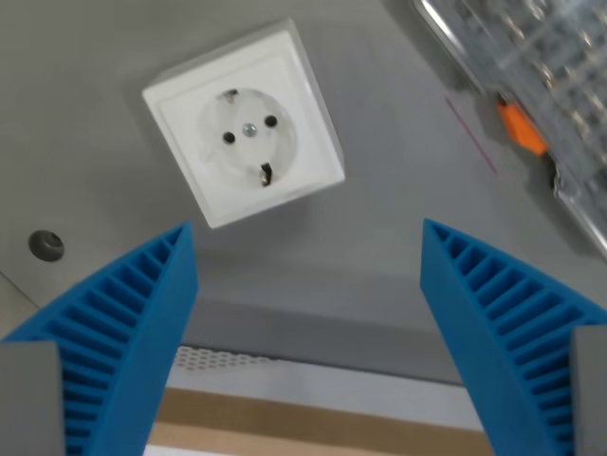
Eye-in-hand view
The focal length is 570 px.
Is it the surface at <563, 165> or the surface at <73, 309> that's farther from the camera?
=> the surface at <563, 165>
